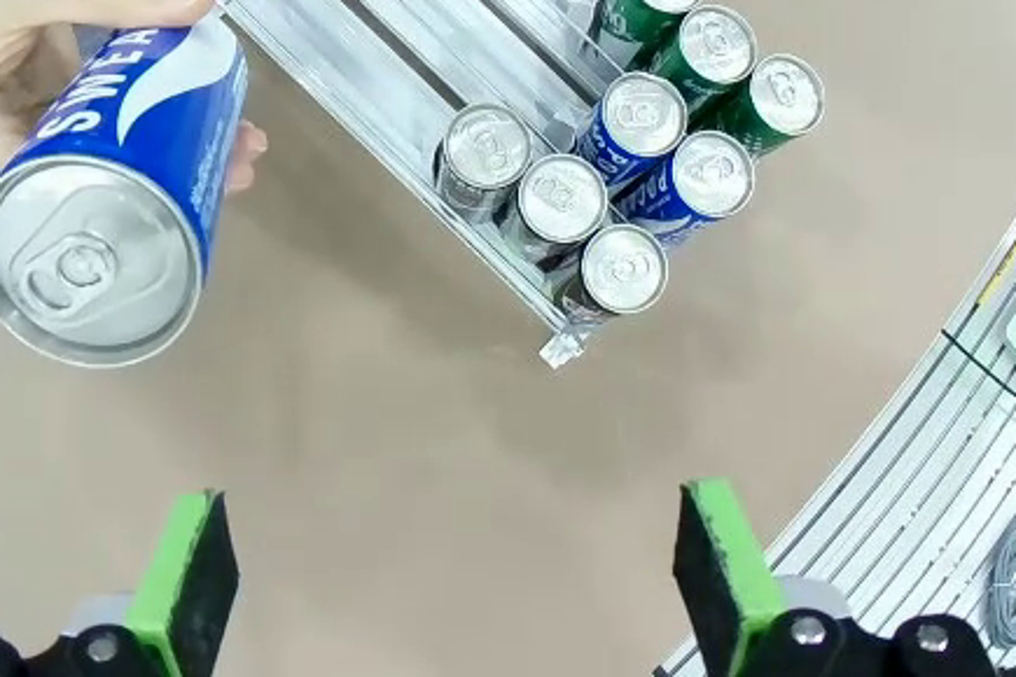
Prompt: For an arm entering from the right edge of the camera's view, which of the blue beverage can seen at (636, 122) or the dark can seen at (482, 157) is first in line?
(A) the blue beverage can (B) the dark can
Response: A

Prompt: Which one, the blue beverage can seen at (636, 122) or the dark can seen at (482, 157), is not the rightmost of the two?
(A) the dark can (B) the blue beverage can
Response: A

